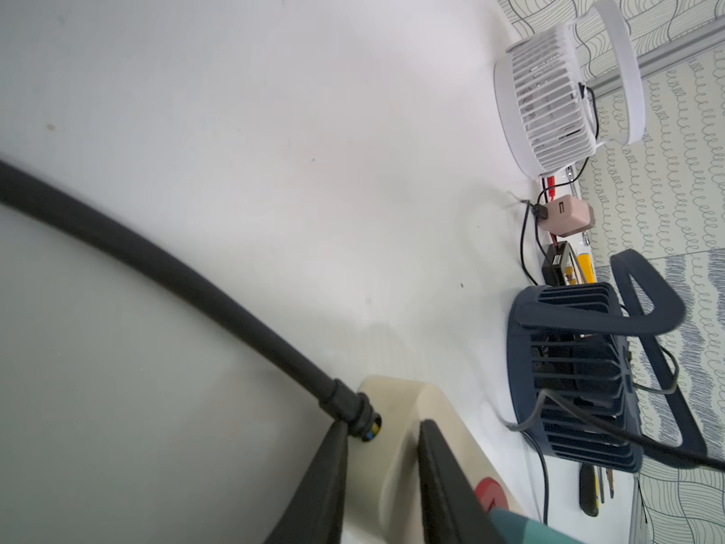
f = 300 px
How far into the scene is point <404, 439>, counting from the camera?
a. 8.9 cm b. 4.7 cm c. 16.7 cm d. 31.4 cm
a
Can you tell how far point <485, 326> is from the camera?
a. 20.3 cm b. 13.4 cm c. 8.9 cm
a
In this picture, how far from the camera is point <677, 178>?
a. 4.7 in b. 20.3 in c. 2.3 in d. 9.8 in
b
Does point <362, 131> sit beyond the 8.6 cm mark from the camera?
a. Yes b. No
a
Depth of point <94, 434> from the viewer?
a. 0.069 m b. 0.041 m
a
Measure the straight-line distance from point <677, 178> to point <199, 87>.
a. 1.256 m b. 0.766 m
b
